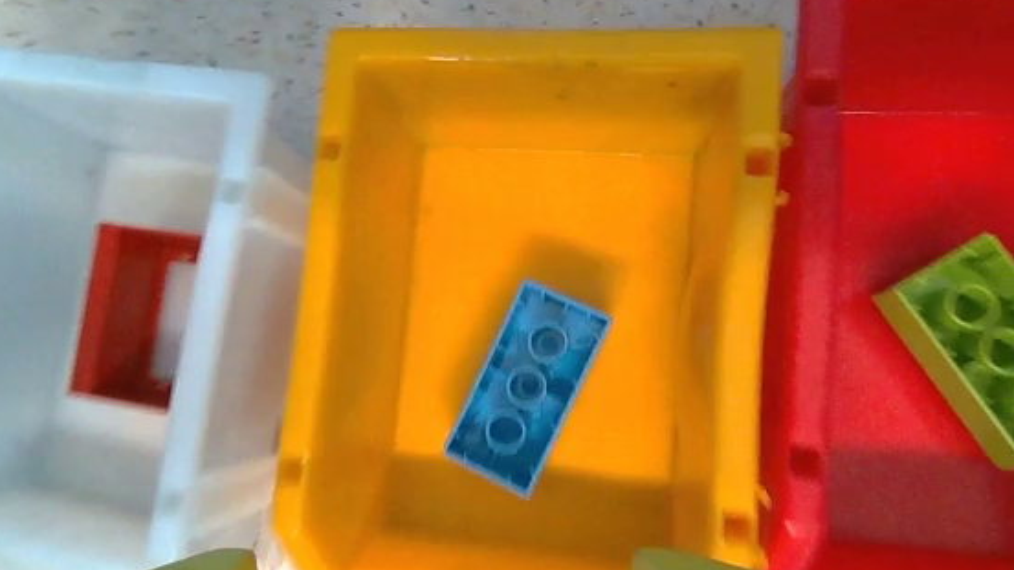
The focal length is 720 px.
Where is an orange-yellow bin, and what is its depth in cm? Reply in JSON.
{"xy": [347, 420], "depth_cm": 21.6}
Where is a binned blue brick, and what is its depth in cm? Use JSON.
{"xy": [530, 387], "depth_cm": 23.5}
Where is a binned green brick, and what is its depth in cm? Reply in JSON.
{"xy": [965, 338], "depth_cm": 21.0}
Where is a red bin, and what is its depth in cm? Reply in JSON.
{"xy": [870, 475], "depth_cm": 23.1}
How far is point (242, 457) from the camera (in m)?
0.23
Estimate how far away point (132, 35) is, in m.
0.31
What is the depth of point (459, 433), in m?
0.24
